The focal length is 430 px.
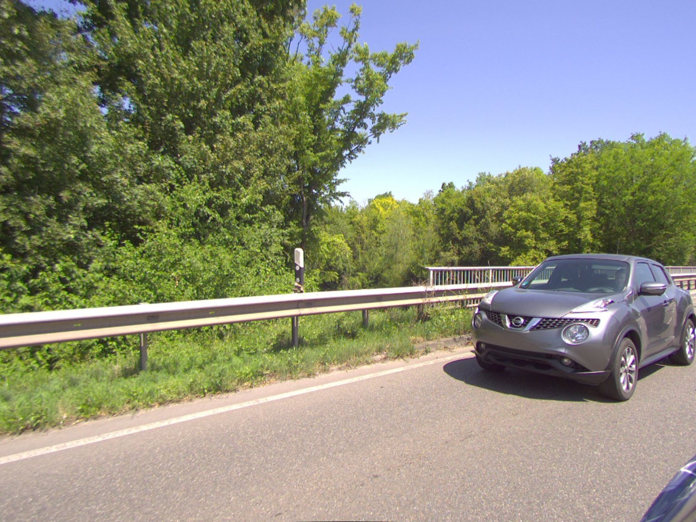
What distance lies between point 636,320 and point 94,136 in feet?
27.2

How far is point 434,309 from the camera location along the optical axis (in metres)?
7.62

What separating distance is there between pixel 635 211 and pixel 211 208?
48.8 meters

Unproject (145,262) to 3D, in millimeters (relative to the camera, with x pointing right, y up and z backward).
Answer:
(-3167, -15, -6761)

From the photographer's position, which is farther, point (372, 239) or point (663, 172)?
point (372, 239)

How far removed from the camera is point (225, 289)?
8.21 meters

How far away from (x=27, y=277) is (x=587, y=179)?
1855 inches

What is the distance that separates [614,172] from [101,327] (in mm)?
47969

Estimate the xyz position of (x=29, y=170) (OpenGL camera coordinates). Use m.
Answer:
(-4.44, 1.22, -6.00)

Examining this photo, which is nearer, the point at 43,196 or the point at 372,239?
the point at 43,196

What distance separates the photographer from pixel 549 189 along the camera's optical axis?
1724 inches

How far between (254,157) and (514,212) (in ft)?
123

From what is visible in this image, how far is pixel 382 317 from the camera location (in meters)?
7.94

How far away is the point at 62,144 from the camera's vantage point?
652 centimetres

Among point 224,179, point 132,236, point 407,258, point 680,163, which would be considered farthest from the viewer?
point 407,258

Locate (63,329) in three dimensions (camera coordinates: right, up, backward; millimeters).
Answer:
(-2688, -622, -4090)

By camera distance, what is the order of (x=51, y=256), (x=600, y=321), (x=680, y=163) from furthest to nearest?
(x=680, y=163)
(x=51, y=256)
(x=600, y=321)

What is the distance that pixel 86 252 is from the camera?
22.5 feet

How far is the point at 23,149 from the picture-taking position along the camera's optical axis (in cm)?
570

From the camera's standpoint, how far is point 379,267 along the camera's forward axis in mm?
60850

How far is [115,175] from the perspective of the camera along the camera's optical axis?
7.06 m

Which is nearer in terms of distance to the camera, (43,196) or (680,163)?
(43,196)

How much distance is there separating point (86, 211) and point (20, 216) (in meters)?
2.38
